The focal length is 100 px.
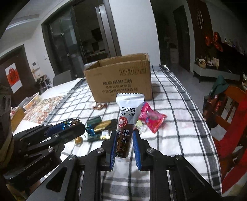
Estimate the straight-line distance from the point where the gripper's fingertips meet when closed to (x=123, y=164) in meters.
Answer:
0.108

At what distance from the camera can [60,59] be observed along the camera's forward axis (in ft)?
5.047

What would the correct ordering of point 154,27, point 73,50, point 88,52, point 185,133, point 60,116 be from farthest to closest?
1. point 88,52
2. point 73,50
3. point 154,27
4. point 60,116
5. point 185,133

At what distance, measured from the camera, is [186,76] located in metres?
2.028

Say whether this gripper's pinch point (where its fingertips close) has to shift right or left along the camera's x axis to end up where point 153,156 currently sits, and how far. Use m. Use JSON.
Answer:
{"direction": "right", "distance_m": 0.023}

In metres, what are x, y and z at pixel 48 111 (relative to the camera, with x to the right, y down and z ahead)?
(-0.479, 0.031, 0.457)

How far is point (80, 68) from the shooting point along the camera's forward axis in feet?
5.493

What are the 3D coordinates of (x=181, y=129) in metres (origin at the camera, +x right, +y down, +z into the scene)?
(0.153, 0.061, 0.221)

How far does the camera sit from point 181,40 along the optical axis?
209.2 centimetres

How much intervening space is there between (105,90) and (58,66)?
83.36 inches

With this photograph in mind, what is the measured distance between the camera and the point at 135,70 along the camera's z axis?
276mm

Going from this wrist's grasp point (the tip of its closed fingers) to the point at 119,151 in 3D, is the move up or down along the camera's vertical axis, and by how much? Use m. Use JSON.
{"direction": "down", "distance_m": 0.027}

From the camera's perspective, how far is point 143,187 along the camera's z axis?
13.4 centimetres

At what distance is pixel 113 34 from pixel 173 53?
259.7cm

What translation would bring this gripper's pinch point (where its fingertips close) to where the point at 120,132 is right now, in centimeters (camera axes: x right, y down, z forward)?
(-0.7, -0.5, -1.4)

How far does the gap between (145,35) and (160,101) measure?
1262 mm

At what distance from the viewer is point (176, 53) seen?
2.659 m

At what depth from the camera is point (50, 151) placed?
6.2cm

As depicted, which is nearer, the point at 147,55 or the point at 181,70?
the point at 147,55

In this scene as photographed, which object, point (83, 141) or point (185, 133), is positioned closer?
point (185, 133)

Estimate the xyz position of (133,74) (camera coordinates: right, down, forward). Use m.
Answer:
(0.026, -0.099, 0.286)

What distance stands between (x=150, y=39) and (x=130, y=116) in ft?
4.756

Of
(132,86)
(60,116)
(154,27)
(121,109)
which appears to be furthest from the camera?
(154,27)

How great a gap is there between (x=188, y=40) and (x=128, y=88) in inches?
109.81

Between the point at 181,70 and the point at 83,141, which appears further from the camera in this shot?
the point at 181,70

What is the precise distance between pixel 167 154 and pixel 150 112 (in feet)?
0.395

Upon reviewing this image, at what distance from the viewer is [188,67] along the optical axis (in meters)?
2.187
